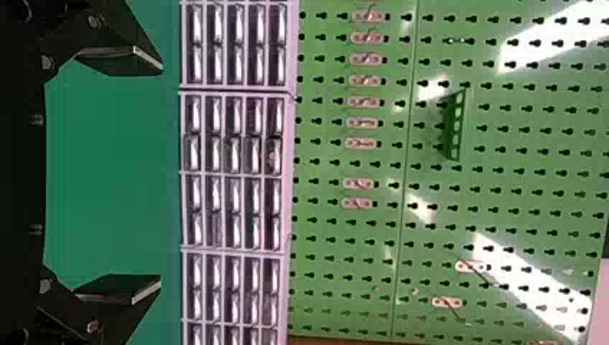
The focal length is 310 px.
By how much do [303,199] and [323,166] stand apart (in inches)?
3.87

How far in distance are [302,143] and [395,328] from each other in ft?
1.792

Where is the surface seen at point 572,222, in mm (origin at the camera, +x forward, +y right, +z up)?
(752, 653, -114)

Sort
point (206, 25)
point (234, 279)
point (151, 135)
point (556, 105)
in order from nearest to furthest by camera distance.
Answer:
point (151, 135) < point (206, 25) < point (234, 279) < point (556, 105)

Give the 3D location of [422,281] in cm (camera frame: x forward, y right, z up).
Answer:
(79.6, 30.2, -27.2)

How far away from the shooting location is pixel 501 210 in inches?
29.92

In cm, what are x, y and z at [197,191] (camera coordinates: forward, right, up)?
(64.3, -22.5, -3.4)

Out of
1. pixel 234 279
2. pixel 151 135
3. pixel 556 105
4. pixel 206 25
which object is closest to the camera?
pixel 151 135

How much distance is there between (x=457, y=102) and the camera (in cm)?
71.7

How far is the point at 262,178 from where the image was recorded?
2.078 ft

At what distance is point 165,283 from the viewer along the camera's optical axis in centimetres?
61.4

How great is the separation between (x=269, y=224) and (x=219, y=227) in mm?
108

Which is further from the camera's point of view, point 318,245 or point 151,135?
point 318,245

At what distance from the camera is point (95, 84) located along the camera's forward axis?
1.410 ft

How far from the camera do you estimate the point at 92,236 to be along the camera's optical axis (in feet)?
1.419

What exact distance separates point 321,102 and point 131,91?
1.408 ft

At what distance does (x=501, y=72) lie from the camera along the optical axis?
721mm

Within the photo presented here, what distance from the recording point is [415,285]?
79.9 centimetres

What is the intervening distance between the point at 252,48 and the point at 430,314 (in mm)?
774

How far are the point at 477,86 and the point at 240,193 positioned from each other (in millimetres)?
601

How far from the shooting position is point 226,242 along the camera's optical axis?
0.656 meters

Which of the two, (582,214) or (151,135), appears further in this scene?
(582,214)

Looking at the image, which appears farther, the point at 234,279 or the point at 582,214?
the point at 582,214
